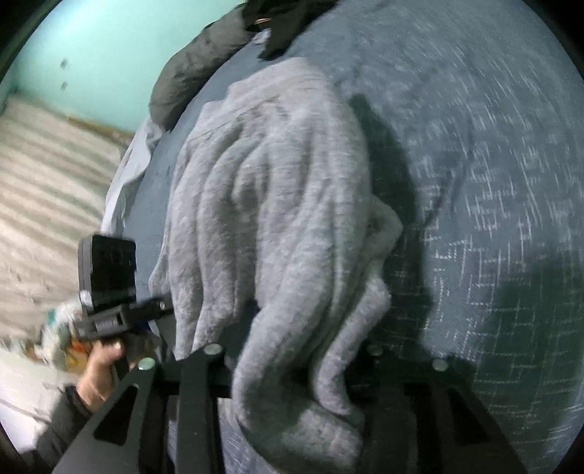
Query: How long would a straight line from the spot at pixel <380, 330> to the spot at pixel <179, 258> be in m?
Result: 0.114 m.
Query: How long would a straight line from the spot at pixel <427, 80> to the spot at pixel <237, 199> be in m?
Result: 0.170 m.
Query: How long would a straight line from the spot at pixel <351, 175> to the spot at pixel <208, 326> be in m?
Result: 0.098 m.
Query: depth of the spot at pixel <208, 326>
I need it in m.
Result: 0.106 m.
Query: Which is the far one, the spot at pixel <237, 199> or the spot at pixel <305, 379>?
Result: The spot at pixel <237, 199>.
